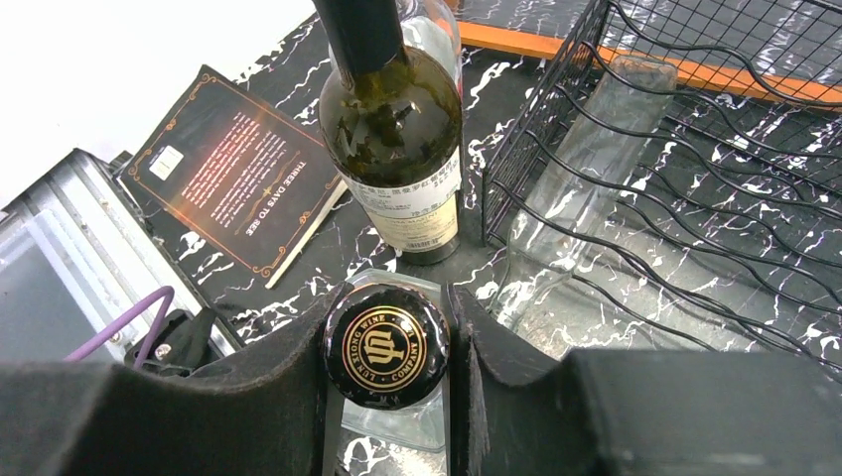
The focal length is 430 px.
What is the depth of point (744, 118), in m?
0.393
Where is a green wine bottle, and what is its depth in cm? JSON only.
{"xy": [390, 101], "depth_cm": 18.4}
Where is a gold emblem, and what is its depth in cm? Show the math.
Pixel: (384, 344)
Opposite edges: (384, 305), (384, 392)
Size in pixels = 392 - 305 = 87 px
Physical size: about 1.9 cm
Distance = focal length * physical size / size in pixels = 430 * 1.9 / 87 = 9.4 cm
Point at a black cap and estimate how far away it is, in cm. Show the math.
Pixel: (360, 22)
Opposite edges: (329, 39), (399, 24)
Size in pixels = sqrt((399 - 329)^2 + (39 - 24)^2) = 72 px
Physical size: about 2.6 cm
Distance = focal length * physical size / size in pixels = 430 * 2.6 / 72 = 15.5 cm
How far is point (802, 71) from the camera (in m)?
0.401
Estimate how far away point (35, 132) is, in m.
0.412
